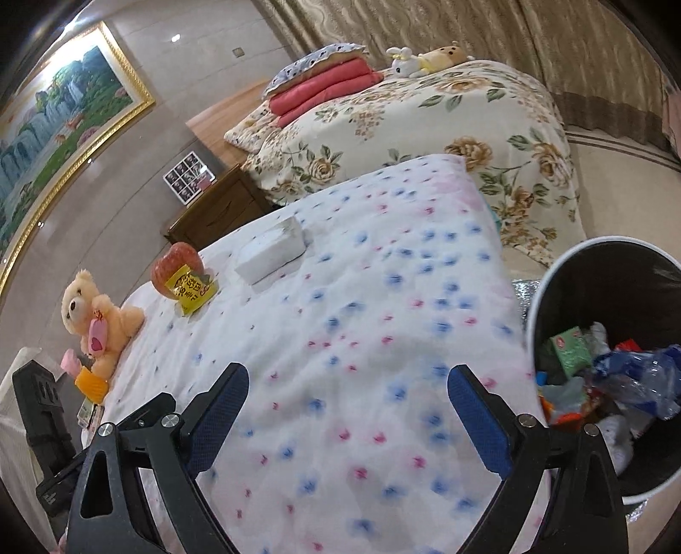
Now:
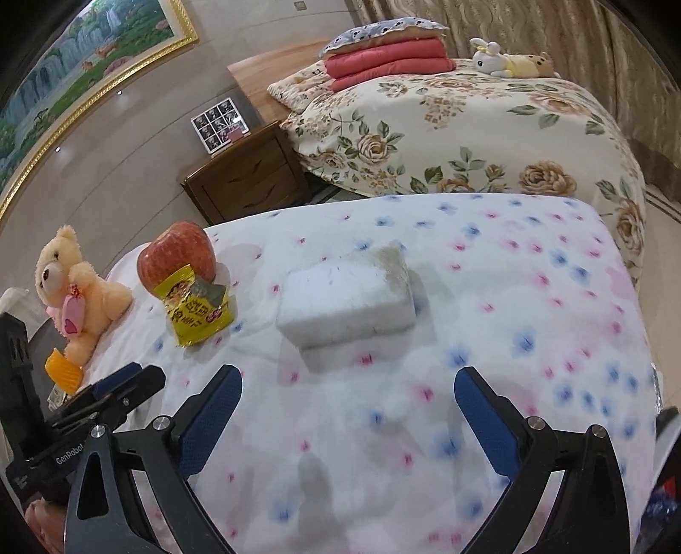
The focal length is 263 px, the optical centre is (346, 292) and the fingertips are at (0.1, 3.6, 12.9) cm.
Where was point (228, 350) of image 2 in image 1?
[219, 315]
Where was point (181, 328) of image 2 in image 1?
[185, 301]
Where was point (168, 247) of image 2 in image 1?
[171, 256]
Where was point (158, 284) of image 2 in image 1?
[167, 280]
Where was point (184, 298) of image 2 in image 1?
[185, 280]
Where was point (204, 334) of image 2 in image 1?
[199, 303]
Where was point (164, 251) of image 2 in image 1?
[170, 259]
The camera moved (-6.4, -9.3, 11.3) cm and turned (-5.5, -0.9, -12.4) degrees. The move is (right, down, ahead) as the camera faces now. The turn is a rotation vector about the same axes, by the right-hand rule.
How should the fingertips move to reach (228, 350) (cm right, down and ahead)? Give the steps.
Same point in image 1: (219, 315)
Lens distortion: too large to triangulate
Depth by eye ≈ 18.8 cm
Right of the camera ≈ -9.2 cm
Down from the camera ≈ 4.5 cm
Offset = (right, down, depth) - fingertips = (-9.2, 4.5, 18.8) - (0.1, 3.6, 12.9) = (-9.3, 0.9, 5.9) cm
Between the fingers? no
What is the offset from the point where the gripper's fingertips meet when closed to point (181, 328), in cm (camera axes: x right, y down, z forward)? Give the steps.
Same point in image 1: (185, 301)
Lens distortion: too large to triangulate
Depth by eye ≈ 18.8 cm
Right of the camera ≈ -13.8 cm
Down from the camera ≈ 3.0 cm
Offset = (right, down, depth) - fingertips = (-13.8, 3.0, 18.8) - (0.1, 3.6, 12.9) = (-13.9, -0.6, 5.9) cm
Between the fingers? no
